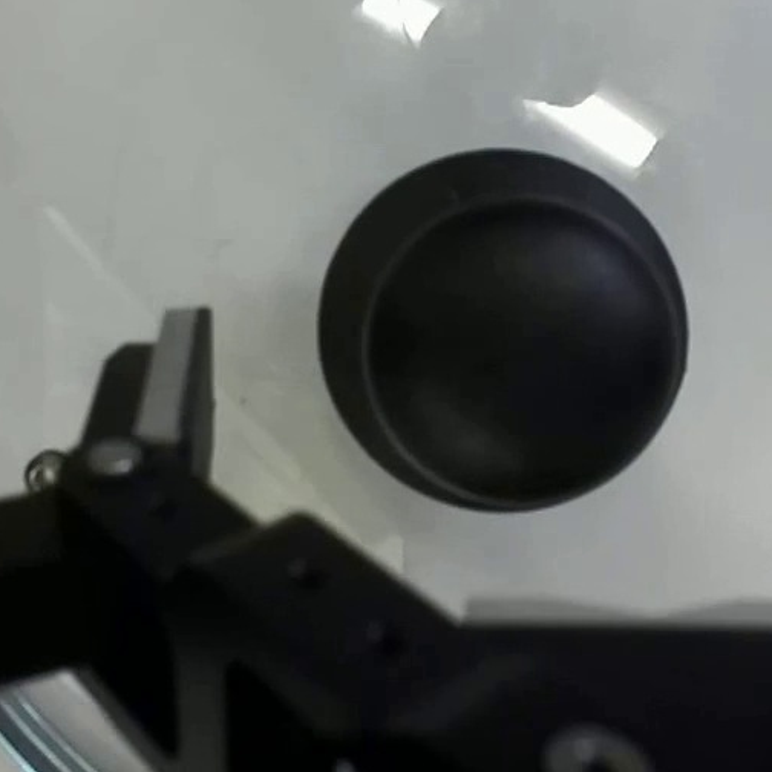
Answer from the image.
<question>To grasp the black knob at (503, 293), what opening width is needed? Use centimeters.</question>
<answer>Somewhere near 6.1 cm.</answer>
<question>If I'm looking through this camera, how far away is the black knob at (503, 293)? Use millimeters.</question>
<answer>That's 179 mm.</answer>
